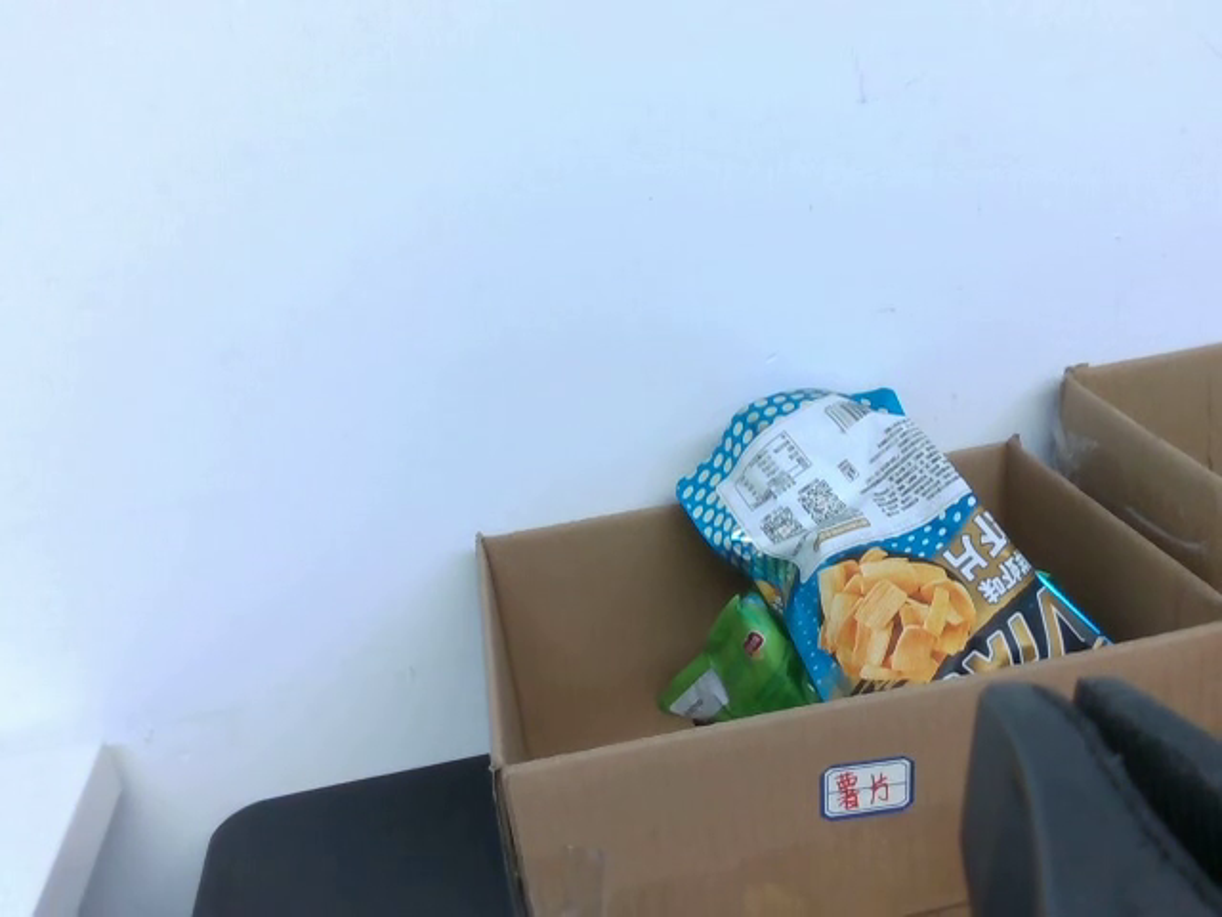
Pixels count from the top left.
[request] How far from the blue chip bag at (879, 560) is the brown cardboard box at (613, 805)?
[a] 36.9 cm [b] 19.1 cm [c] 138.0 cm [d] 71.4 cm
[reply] b
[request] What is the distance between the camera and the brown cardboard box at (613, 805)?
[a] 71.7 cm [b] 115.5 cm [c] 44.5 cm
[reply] c
